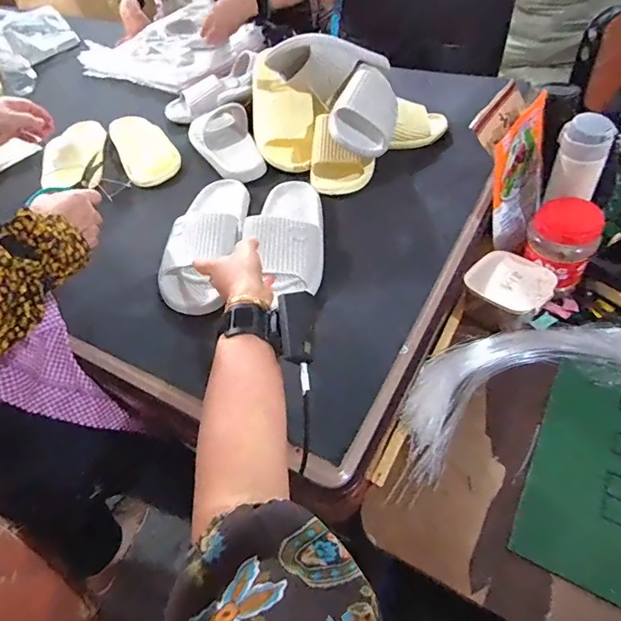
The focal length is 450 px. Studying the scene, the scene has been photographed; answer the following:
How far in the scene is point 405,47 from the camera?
4.468ft

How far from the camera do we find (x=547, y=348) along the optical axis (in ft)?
2.110

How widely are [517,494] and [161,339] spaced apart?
464 millimetres

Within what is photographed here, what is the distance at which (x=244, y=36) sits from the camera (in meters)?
1.190

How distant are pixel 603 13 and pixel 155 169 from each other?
1.254 meters

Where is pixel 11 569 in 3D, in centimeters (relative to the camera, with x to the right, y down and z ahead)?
(-48.3, 41.8, 73.3)

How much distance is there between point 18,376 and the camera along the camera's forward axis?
21.41 inches

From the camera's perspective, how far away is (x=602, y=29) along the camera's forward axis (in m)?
1.234

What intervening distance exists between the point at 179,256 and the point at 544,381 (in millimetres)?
528

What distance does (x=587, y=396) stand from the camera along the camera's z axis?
600 millimetres

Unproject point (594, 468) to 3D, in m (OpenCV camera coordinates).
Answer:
(0.340, 0.189, 0.544)

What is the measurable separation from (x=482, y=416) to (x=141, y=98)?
3.528 ft

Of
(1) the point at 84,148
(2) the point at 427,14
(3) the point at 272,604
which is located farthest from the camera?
(2) the point at 427,14

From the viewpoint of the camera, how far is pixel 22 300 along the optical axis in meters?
0.436

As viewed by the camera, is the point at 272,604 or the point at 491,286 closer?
the point at 272,604

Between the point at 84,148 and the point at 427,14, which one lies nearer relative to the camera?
the point at 84,148

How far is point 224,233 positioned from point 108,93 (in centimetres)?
82.5

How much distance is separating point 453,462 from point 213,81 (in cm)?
89.0

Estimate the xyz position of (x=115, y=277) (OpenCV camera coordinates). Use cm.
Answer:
(-27.1, -4.5, 63.3)

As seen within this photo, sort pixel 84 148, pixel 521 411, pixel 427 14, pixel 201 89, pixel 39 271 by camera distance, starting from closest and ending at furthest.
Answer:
pixel 39 271 → pixel 521 411 → pixel 84 148 → pixel 201 89 → pixel 427 14

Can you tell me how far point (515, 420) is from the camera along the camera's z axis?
1.946ft

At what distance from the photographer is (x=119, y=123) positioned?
0.925 meters

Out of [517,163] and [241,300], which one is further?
[517,163]
